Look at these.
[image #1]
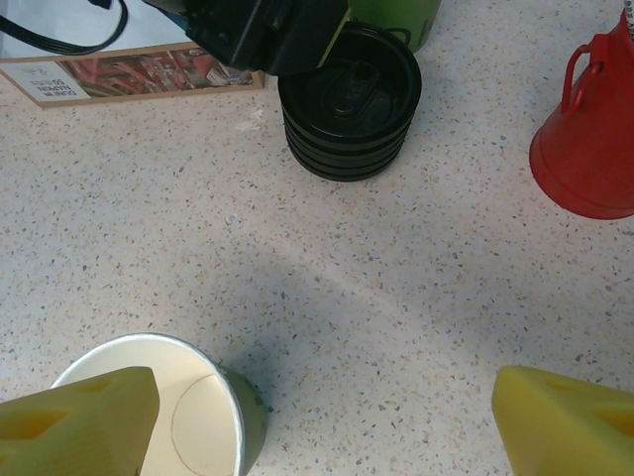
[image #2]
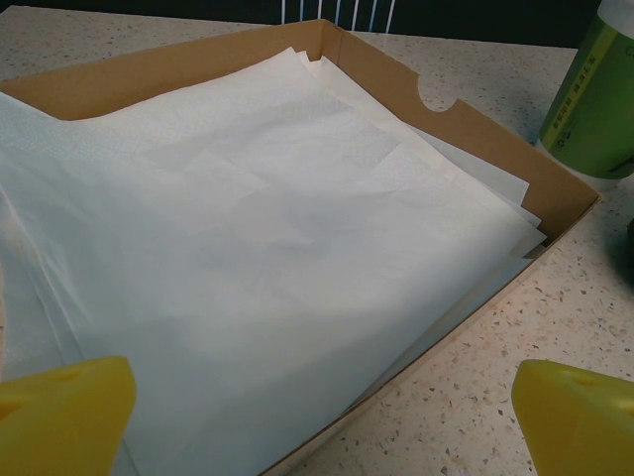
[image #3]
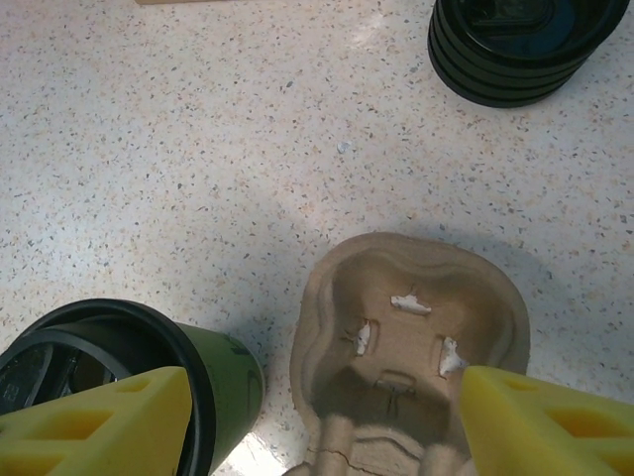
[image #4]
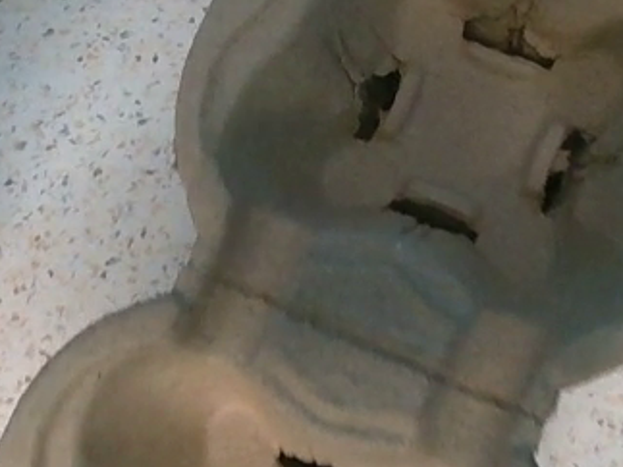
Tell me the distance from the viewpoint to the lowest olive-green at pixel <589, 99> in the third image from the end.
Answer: Looking through the camera, the lowest olive-green at pixel <589, 99> in the third image from the end is about 9 inches away.
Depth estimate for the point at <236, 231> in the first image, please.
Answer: Seen from the camera, the point at <236, 231> in the first image lies at a depth of 12 inches.
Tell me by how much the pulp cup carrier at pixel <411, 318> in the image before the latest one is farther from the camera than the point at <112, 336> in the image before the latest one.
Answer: Along the viewing axis, the pulp cup carrier at pixel <411, 318> in the image before the latest one lies beyond the point at <112, 336> in the image before the latest one by 4 inches.
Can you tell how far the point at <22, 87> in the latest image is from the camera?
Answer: From where the picture was taken, the point at <22, 87> in the latest image is about 10 inches away.
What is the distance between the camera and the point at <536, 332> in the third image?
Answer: The camera is separated from the point at <536, 332> in the third image by 8 inches.
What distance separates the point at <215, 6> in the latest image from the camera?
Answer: The point at <215, 6> in the latest image lies at roughly 6 inches from the camera.
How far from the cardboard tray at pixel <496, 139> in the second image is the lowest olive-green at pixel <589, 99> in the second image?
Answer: distance from the lowest olive-green at pixel <589, 99> in the second image to the cardboard tray at pixel <496, 139> in the second image is roughly 3 inches
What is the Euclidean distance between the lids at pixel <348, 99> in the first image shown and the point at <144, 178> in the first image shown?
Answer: The lids at pixel <348, 99> in the first image shown and the point at <144, 178> in the first image shown are 7 inches apart.
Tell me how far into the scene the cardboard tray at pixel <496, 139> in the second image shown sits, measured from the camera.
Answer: The cardboard tray at pixel <496, 139> in the second image shown has a depth from the camera of 8 inches.
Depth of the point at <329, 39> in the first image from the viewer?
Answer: From the lens, the point at <329, 39> in the first image is about 8 inches away.
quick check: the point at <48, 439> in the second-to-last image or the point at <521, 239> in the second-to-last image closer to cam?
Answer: Between the point at <521, 239> in the second-to-last image and the point at <48, 439> in the second-to-last image, the nearer to the camera turns out to be the point at <48, 439> in the second-to-last image.
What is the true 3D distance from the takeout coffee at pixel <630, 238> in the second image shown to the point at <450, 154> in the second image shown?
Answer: The estimated distance from the point at <450, 154> in the second image shown to the takeout coffee at pixel <630, 238> in the second image shown is 4 inches.
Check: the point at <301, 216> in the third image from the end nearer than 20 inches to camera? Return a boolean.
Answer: True
